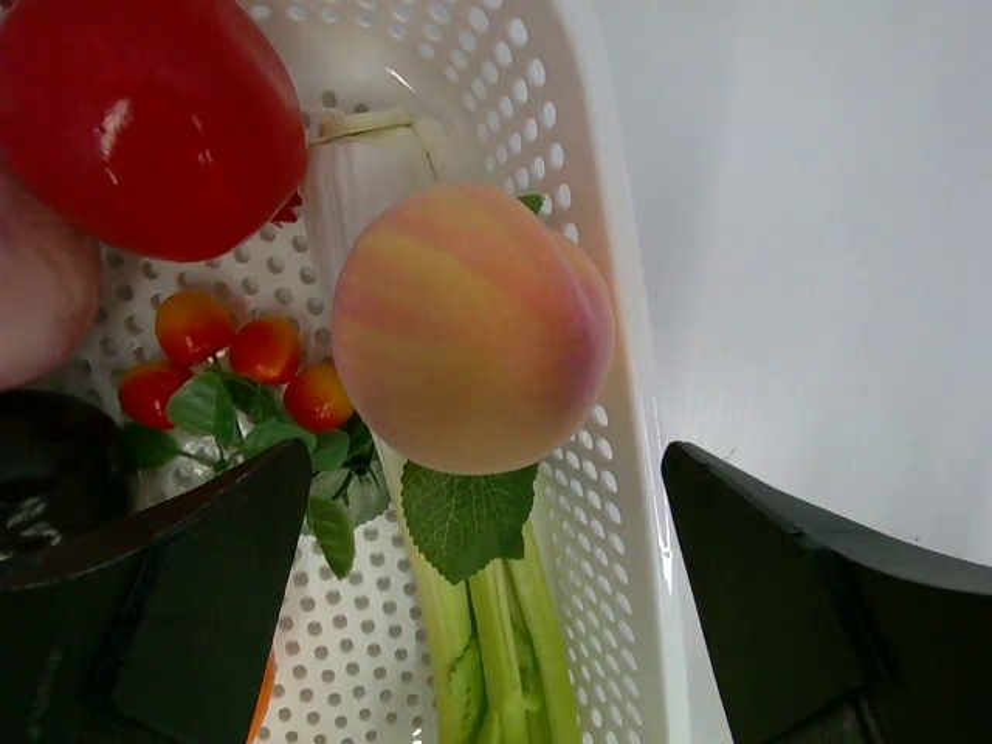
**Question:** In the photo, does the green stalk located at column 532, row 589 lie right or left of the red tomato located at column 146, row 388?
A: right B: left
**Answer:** A: right

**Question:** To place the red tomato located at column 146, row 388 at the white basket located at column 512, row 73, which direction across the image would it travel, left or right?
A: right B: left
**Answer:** A: right

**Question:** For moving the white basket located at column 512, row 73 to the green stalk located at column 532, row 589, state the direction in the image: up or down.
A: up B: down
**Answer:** B: down

